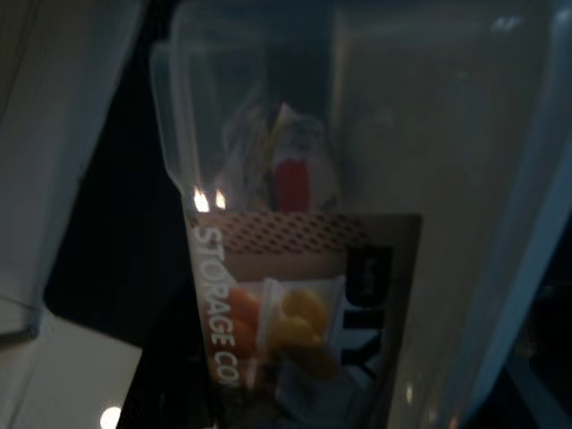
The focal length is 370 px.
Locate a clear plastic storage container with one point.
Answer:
(357, 223)

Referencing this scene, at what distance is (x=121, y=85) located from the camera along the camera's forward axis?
0.453 meters

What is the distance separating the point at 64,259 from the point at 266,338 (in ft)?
1.641

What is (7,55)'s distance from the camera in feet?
1.459

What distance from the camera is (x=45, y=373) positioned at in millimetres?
475

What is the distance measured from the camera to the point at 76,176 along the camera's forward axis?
461mm

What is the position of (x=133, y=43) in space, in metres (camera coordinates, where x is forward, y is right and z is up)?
(0.451, -0.195, 0.214)

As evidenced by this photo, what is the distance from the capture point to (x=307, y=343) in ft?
0.198

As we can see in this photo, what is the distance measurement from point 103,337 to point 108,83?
1.075ft

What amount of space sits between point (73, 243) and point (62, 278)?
0.160 ft

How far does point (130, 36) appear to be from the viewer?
0.451 meters

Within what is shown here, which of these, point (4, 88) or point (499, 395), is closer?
point (499, 395)

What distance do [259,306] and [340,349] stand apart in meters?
0.015

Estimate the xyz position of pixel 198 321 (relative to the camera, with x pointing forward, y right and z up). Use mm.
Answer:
(65, -16, -19)

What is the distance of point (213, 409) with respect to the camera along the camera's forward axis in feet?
0.210

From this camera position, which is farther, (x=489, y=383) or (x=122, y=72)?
(x=122, y=72)

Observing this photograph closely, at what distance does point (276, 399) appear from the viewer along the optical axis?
6.3cm

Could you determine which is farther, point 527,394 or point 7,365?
point 7,365
